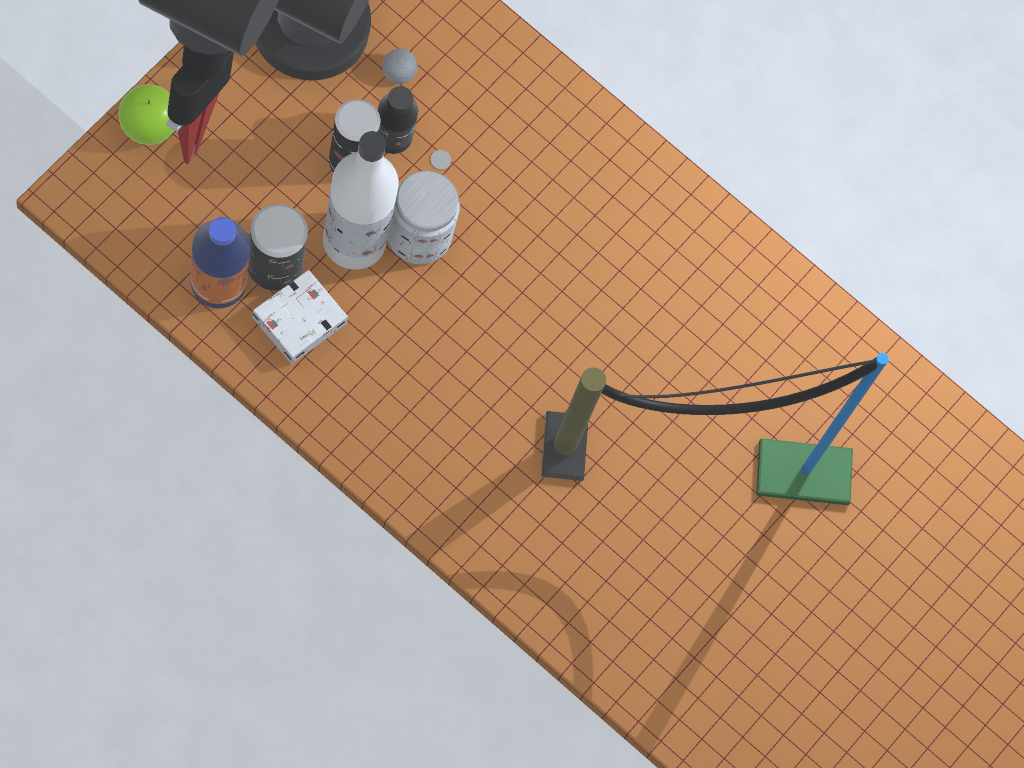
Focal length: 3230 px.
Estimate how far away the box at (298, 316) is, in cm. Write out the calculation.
Physical span ≈ 8.7 cm
Edges: (270, 338), (329, 294)
Span in the image = sqrt((329 - 270)^2 + (338 - 294)^2) = 74 px
Depth = focal length * physical span / span in the image = 3230 * 8.7 / 74 = 379.7 cm
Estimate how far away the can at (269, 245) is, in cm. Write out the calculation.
Physical span ≈ 6.2 cm
Edges: (250, 243), (304, 251)
Span in the image = sqrt((304 - 250)^2 + (251 - 243)^2) = 55 px
Depth = focal length * physical span / span in the image = 3230 * 6.2 / 55 = 364.1 cm
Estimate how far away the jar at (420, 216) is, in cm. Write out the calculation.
Physical span ≈ 7.5 cm
Edges: (393, 211), (455, 224)
Span in the image = sqrt((455 - 393)^2 + (224 - 211)^2) = 63 px
Depth = focal length * physical span / span in the image = 3230 * 7.5 / 63 = 384.5 cm
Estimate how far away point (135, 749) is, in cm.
438.5
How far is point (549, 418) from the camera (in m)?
3.810
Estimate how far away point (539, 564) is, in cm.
376.9
